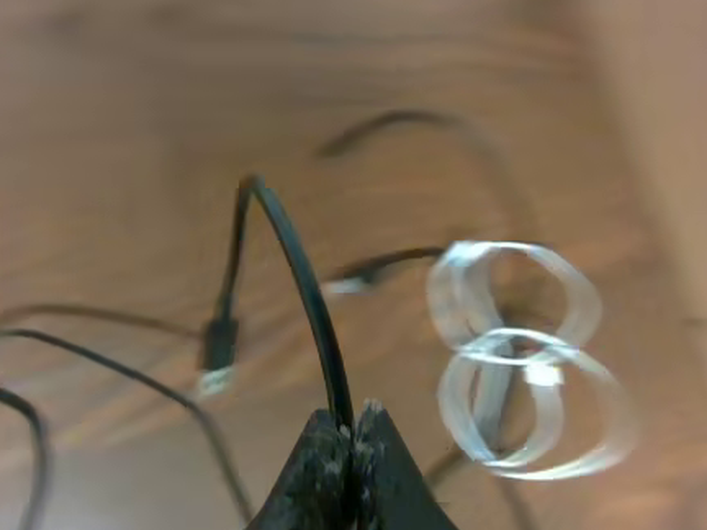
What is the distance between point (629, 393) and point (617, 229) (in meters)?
0.146

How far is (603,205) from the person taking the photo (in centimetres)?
48.9

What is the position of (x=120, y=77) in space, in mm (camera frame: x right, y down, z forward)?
(-165, -132, 369)

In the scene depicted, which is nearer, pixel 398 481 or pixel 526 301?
pixel 398 481

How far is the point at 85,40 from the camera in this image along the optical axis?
0.366m

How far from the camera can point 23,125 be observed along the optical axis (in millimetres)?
341

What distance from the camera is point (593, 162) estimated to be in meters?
0.498

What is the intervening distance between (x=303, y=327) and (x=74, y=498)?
0.173 meters

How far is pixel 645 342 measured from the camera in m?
0.469

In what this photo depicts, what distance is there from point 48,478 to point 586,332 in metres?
0.409

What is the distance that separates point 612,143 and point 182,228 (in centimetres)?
40.5

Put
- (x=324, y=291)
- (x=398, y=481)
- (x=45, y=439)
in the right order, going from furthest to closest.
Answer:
(x=324, y=291), (x=45, y=439), (x=398, y=481)

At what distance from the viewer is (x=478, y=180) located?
1.480 feet

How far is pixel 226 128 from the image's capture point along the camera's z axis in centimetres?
38.8

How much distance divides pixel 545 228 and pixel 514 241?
0.118 ft

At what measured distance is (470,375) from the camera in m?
0.406

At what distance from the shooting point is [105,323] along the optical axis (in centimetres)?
33.1

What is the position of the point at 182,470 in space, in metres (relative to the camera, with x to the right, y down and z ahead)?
(-0.107, 0.128, 0.327)

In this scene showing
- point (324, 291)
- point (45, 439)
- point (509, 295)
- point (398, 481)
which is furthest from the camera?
point (509, 295)

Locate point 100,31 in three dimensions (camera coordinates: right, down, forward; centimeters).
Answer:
(-18.0, -16.6, 37.1)

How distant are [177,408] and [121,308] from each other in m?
0.073

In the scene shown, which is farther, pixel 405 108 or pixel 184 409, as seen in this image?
pixel 405 108

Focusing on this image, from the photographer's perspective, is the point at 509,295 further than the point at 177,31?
Yes
